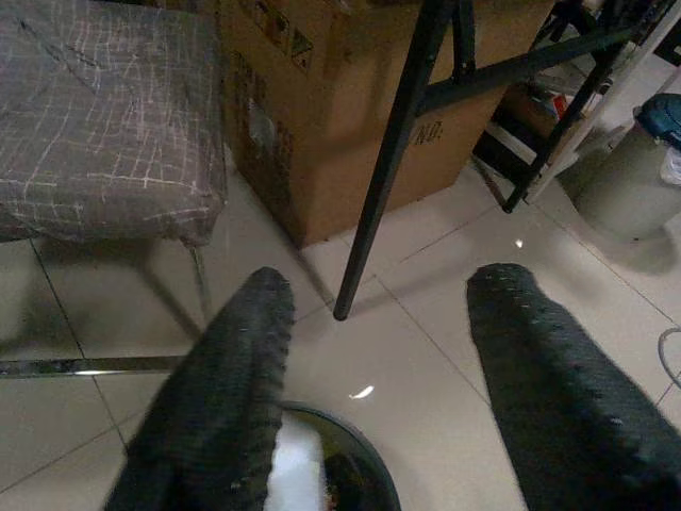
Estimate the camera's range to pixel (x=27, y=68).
0.470 meters

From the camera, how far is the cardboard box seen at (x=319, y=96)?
0.608 meters

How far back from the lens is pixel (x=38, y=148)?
0.409 meters

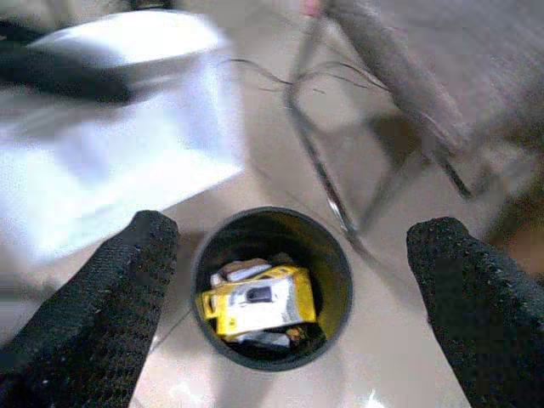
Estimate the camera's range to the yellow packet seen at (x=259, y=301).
0.587 meters

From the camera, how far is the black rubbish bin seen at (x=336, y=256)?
0.547 meters

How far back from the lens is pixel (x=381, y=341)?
0.710 meters

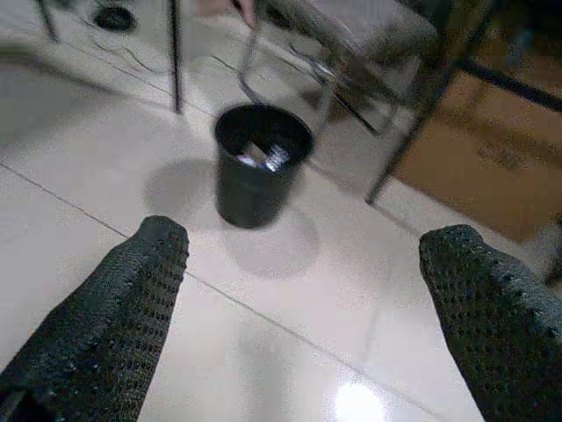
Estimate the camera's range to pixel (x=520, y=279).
0.068 meters

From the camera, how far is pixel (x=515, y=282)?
0.067 meters

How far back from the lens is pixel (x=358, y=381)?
0.762 meters

